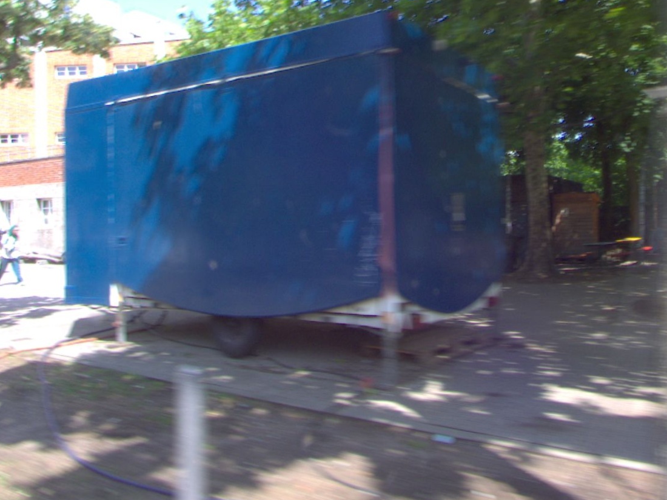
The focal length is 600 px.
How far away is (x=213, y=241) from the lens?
19.7ft

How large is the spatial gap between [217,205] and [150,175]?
1.09 metres

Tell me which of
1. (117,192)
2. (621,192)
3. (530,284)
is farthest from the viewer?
(621,192)

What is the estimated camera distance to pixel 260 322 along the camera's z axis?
6000 mm

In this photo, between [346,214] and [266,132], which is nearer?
[346,214]

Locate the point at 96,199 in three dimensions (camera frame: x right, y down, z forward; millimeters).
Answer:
(-2718, -568, 7182)

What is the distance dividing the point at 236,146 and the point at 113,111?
6.75ft

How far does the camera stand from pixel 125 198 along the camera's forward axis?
6.86 m

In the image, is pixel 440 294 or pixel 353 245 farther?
pixel 440 294

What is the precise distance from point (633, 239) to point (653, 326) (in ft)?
41.7

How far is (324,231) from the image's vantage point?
17.1ft

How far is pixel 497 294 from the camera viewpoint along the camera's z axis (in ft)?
22.2

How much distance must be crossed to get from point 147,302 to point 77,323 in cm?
280

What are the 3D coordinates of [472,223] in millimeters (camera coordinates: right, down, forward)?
(1438, -256, 6031)

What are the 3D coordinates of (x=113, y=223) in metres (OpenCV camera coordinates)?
(-2.46, -0.29, 7.01)

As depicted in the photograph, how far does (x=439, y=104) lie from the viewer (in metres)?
5.47

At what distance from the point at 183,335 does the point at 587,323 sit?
5250 mm

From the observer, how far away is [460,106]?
19.2 feet

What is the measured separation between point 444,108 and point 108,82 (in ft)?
12.9

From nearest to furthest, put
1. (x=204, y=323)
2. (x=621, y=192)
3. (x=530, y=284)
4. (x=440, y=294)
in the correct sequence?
(x=440, y=294), (x=204, y=323), (x=530, y=284), (x=621, y=192)

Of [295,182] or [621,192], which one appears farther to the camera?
[621,192]

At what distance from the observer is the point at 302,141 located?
17.4 ft

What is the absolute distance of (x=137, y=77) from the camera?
6.74 meters
